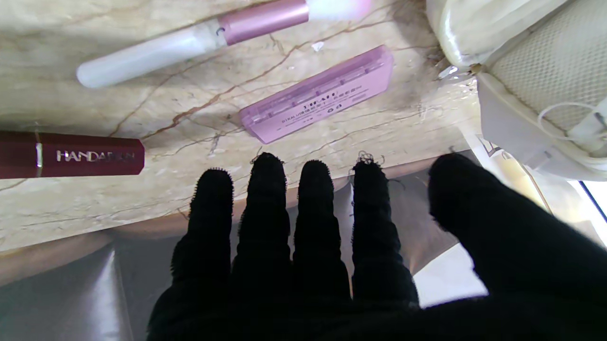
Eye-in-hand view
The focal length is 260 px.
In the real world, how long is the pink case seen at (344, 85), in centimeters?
Estimated 12 centimeters.
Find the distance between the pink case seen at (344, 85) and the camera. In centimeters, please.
Its depth is about 20 centimeters.
